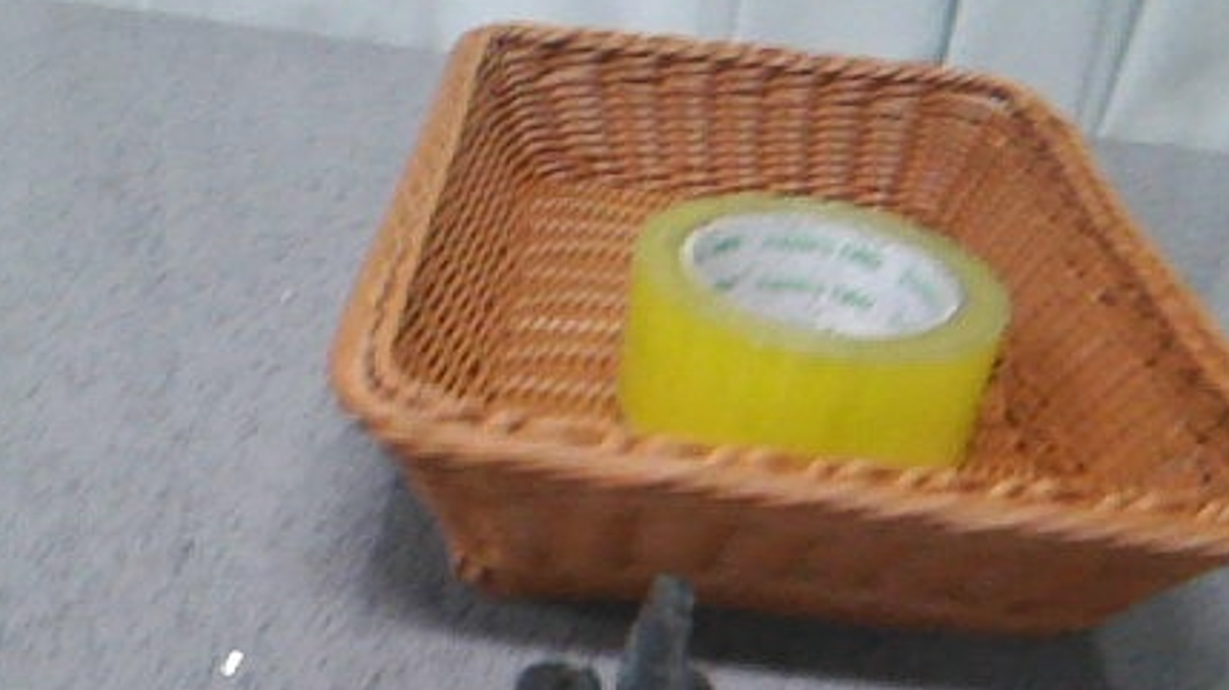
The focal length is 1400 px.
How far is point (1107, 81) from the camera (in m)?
0.768
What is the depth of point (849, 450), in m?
0.380
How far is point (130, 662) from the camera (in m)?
0.329
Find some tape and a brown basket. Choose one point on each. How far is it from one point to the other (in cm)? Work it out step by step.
Tape: pixel (832, 356), depth ≈ 36.9 cm
Brown basket: pixel (1135, 462), depth ≈ 40.3 cm
Gap across the image ≈ 9.6 cm
Depth gap = 40.3 − 36.9 = 3.4 cm
Distance = √(gap across the image² + depth gap²) = √(9.6² + 3.4²) = 10.2 cm
